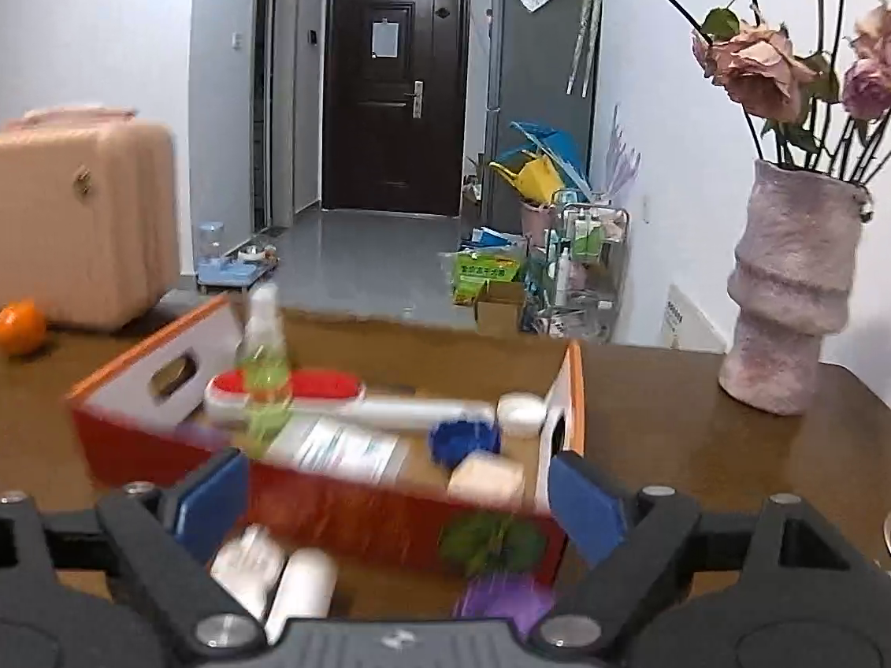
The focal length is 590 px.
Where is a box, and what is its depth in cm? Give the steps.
Pixel: (498, 309)
Edge pixels: (474, 308), (522, 308)
Size in the image = 522 - 474 = 48 px
True size ≈ 18.3 cm
Distance from the camera = focal length · true size / size in the image = 590 · 18.3 / 48 = 224.9 cm
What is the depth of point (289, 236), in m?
4.046
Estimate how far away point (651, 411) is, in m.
0.510
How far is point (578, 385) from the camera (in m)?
0.397
